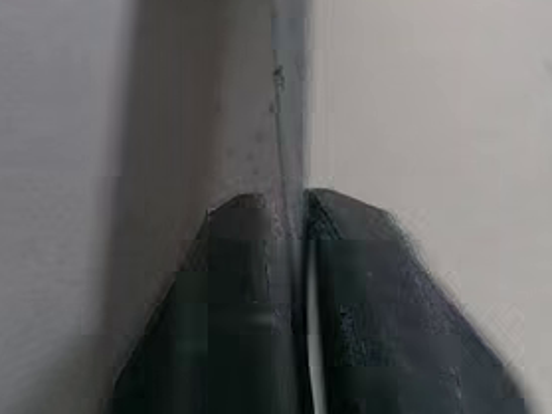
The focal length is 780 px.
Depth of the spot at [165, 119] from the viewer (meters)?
The depth is 0.121 m.
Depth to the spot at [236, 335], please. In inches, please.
2.7 in or so.
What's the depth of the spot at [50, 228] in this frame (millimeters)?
108 mm.
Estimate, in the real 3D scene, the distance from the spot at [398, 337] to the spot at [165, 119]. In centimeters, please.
It's about 6.5 cm.
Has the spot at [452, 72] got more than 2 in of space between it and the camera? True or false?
True
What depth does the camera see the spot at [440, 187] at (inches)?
It's roughly 5.1 in from the lens.
